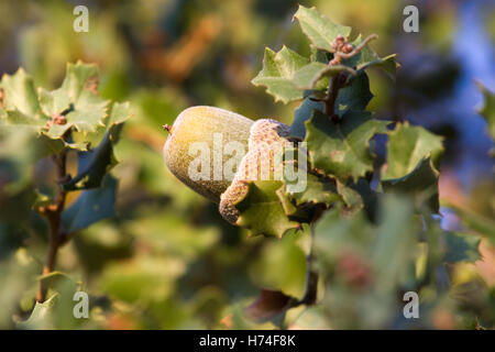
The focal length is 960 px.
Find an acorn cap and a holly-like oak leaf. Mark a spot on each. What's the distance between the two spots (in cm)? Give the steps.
Acorn cap: at (255, 163), depth ≈ 18.3 cm
Holly-like oak leaf: at (342, 143), depth ≈ 17.0 cm
Offset in the image plane ≈ 1.6 cm
Depth offset = 18.3 - 17.0 = 1.3 cm
Total distance = sqrt(offset in the image plane^2 + depth offset^2) = sqrt(1.6^2 + 1.3^2) = 2.1 cm
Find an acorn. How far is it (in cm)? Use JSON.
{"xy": [227, 132], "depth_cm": 18.9}
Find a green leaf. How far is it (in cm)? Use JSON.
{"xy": [99, 154], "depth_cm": 19.7}
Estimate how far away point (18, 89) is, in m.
0.204
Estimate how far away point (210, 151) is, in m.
0.188
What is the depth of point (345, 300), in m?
0.137
